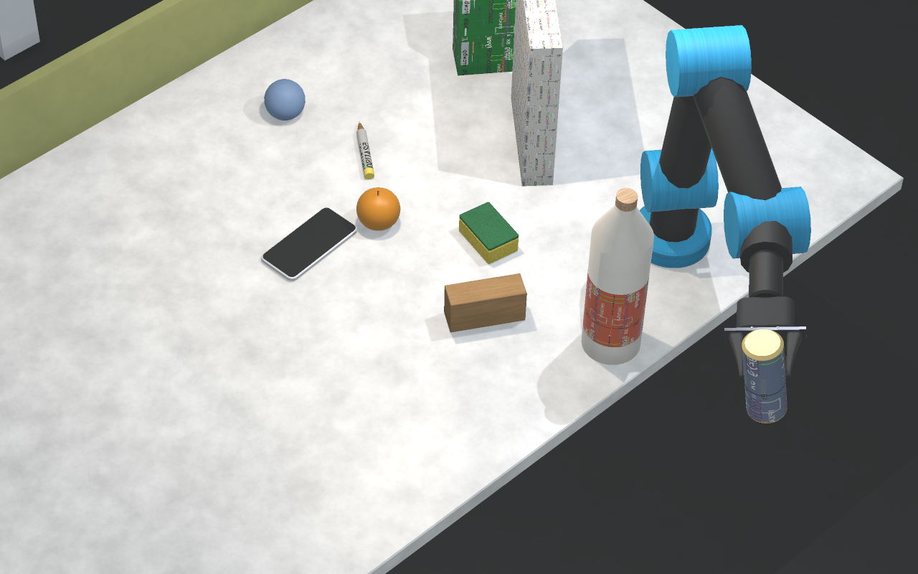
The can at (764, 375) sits 2.78m from the camera.
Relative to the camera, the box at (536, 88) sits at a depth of 3.29m.
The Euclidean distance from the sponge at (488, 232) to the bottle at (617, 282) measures 0.32m.
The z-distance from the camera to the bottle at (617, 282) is 3.07m.
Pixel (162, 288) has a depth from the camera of 3.29m.
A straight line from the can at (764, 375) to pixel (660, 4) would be 2.14m long.
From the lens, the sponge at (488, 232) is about 3.33m away.
